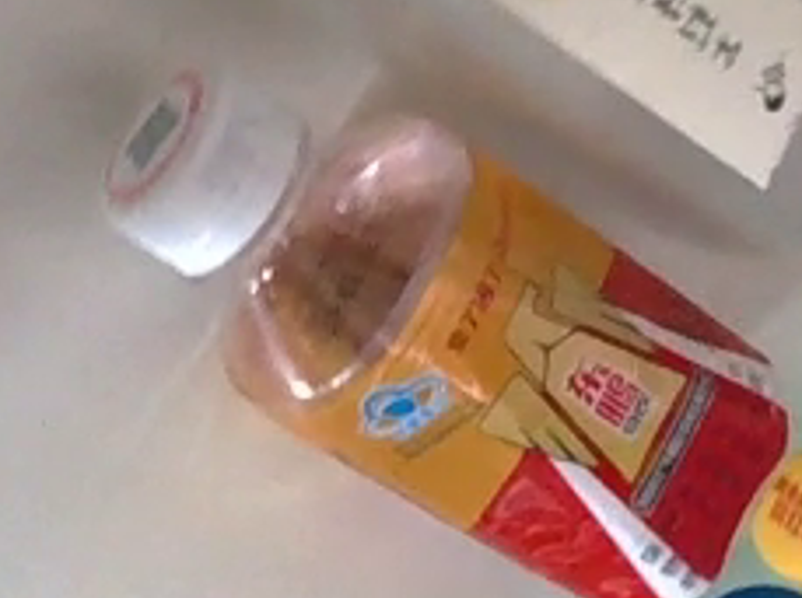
The red-labelled bottle seen at (495,372) has a width of 0.054 m.
The red-labelled bottle seen at (495,372) is at a depth of 0.219 m.
